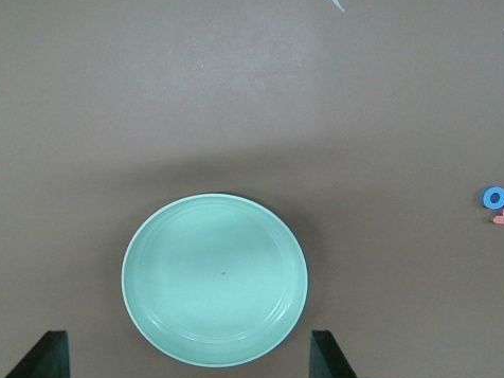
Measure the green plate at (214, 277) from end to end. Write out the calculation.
Real span ≈ 19.8 cm
Edges: (122, 280), (307, 280)
Span in pixels = 307 - 122 = 185 px
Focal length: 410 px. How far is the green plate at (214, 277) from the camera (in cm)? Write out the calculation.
Depth = focal length · real span / span in pixels = 410 · 19.8 / 185 = 43.9 cm
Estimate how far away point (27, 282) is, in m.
0.468
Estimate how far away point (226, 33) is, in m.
0.412
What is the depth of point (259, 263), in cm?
44.9
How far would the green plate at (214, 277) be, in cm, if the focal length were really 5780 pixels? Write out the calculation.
Depth = focal length · real span / span in pixels = 5780 · 19.8 / 185 = 618.6 cm
